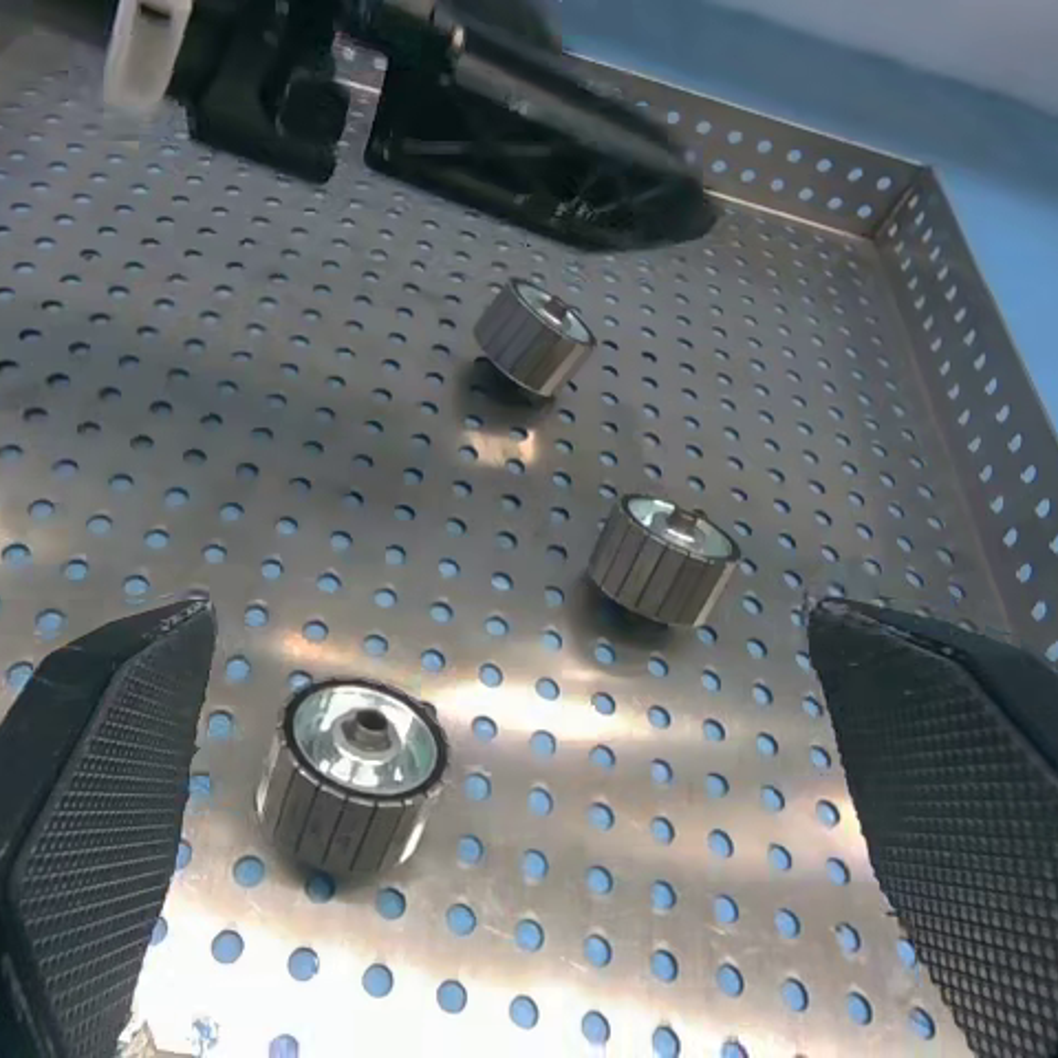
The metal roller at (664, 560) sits 23.5 cm from the camera.
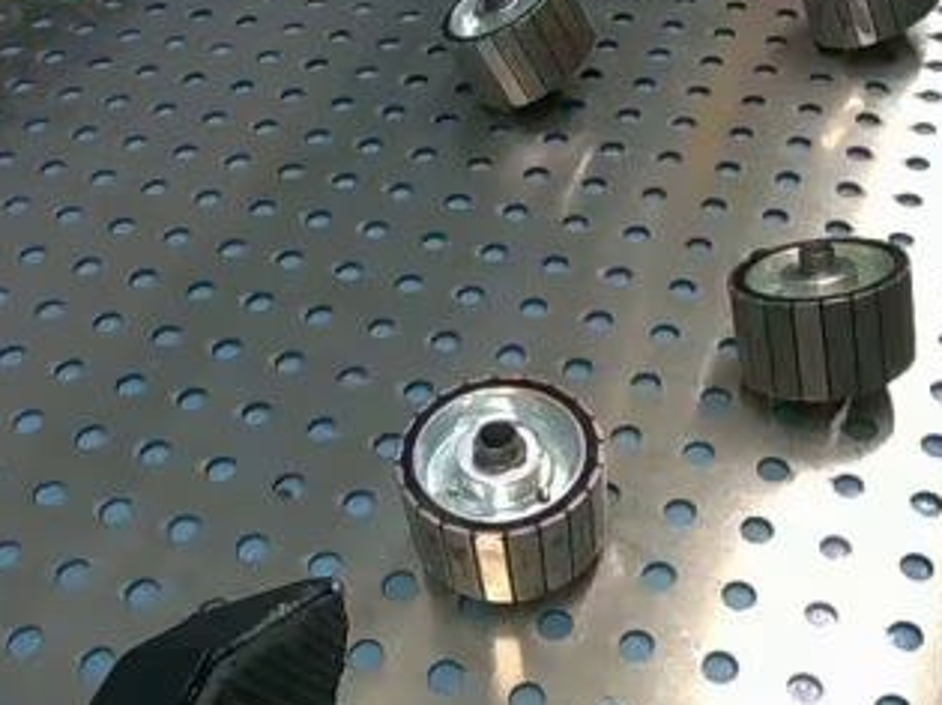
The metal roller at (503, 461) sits 21.0 cm from the camera.
